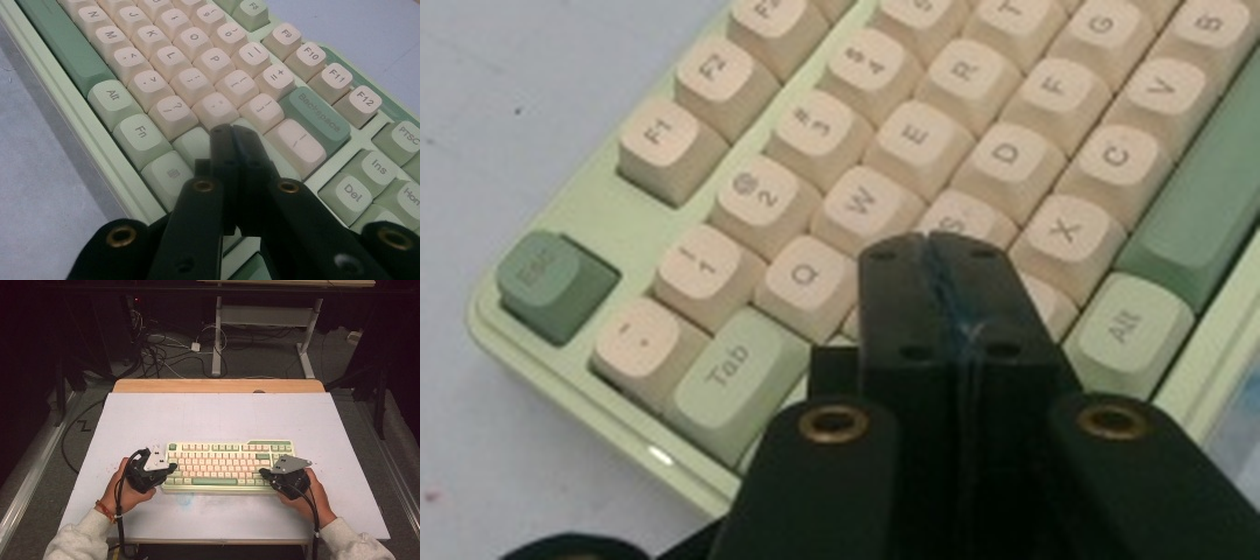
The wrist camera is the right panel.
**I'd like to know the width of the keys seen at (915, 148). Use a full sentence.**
To fit around the keys seen at (915, 148), the fingers should spread 1.6 cm.

